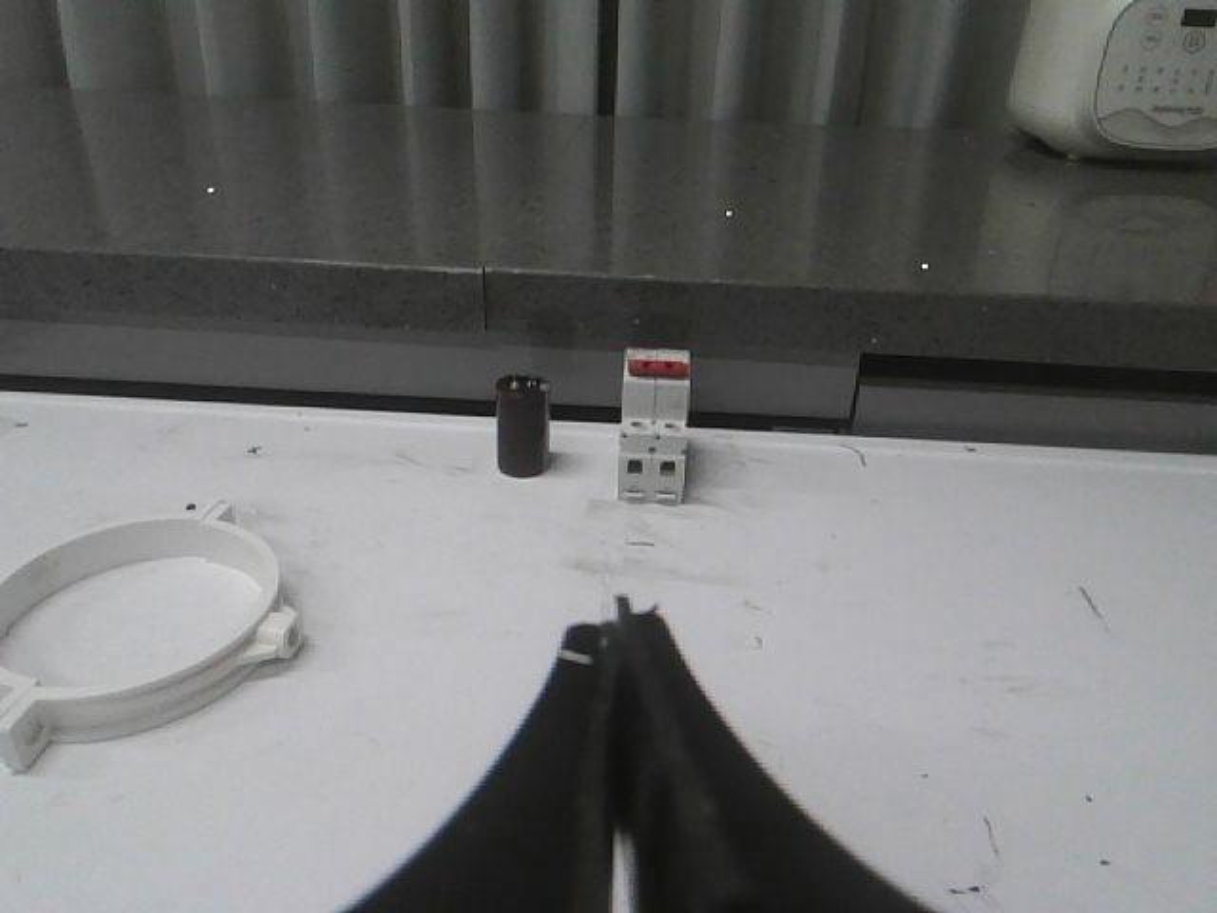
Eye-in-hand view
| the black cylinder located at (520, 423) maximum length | 2.3 in |
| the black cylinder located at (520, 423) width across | 1.1 in |
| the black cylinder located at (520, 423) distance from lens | 20.0 in |
